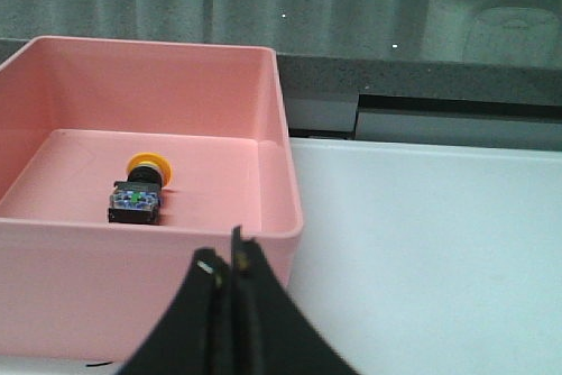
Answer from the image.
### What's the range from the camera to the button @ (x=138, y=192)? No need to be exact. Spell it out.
Forty-three centimetres.

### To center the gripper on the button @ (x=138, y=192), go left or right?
Left.

